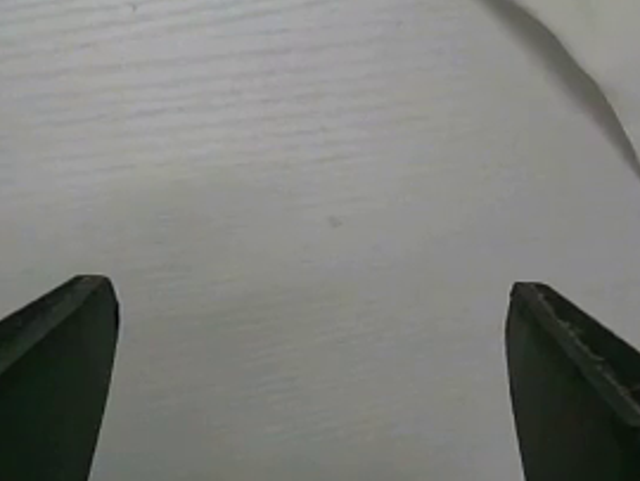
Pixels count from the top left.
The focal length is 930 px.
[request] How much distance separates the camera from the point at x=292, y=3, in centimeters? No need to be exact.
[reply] 30 centimeters, roughly.
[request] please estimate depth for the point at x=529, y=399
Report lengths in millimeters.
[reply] Roughly 134 millimeters from the viewpoint.
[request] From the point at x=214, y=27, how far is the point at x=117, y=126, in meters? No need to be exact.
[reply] Estimated: 0.04 meters.
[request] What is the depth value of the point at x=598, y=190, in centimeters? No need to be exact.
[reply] About 32 centimeters from the camera.
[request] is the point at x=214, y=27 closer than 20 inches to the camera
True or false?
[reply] True
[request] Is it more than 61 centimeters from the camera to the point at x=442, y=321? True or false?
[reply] False
